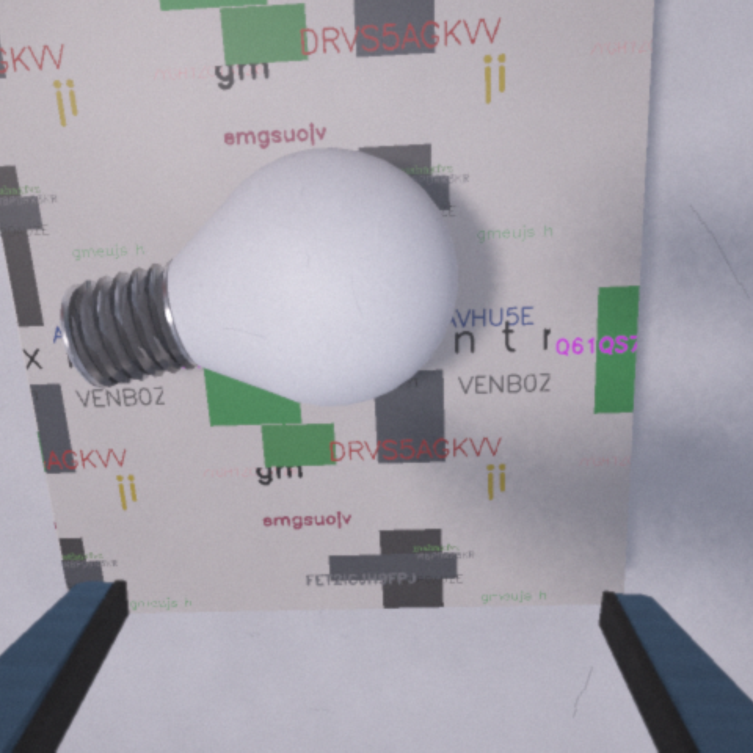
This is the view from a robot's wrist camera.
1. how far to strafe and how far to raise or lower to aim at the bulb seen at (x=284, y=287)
The offset is 0.6 inches to the left and 1.3 inches up.
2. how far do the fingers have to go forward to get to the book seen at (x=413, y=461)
Looks like 4.3 inches.
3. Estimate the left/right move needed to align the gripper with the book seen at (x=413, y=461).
Should be 0.5 inches to the right.
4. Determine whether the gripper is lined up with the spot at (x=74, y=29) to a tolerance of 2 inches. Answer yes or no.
no
